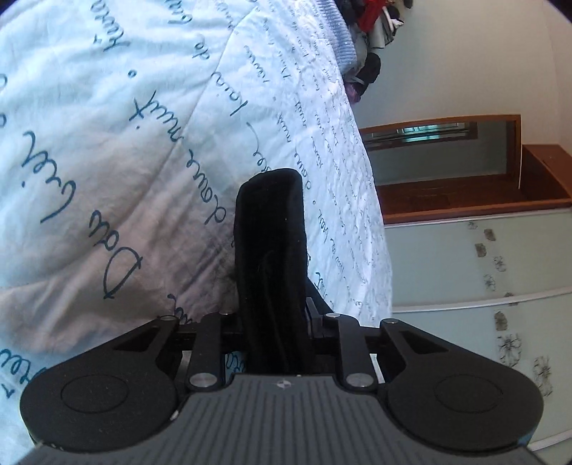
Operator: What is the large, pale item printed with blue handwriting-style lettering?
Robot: It is a bedspread.
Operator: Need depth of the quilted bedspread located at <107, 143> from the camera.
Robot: 0.09 meters
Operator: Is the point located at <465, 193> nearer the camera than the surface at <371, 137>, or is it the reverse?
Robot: the point located at <465, 193>
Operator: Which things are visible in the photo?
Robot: The photo shows a black gripper, a dark piece of fabric, a pale bedspread with blue script, a brown wooden furnishing, a pale surface with floral designs, and some items piled in the background.
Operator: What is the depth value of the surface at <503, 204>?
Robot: 1.39 meters
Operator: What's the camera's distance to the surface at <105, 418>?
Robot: 0.04 meters
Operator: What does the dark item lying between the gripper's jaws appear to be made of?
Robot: It appears to be made of soft fabric.
